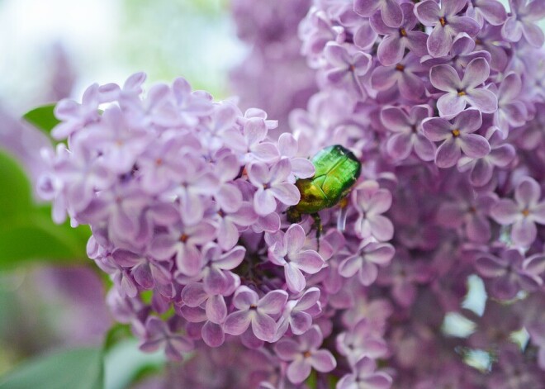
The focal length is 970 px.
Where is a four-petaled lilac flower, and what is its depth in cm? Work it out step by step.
Position in the image: (463, 88)
Endpoints: (431, 83), (495, 95)
Size in pixels = √((495 − 431)² + (95 − 83)²) = 65 px
Physical size ≈ 1.4 cm
Depth = focal length × physical size ÷ size in pixels = 970 × 1.4 ÷ 65 = 20.9 cm
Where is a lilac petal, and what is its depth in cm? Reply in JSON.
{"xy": [189, 260], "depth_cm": 18.8}
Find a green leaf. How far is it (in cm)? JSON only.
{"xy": [42, 117], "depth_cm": 26.1}
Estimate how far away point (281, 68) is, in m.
0.319
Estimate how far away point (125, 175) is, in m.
0.183
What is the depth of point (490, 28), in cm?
21.6
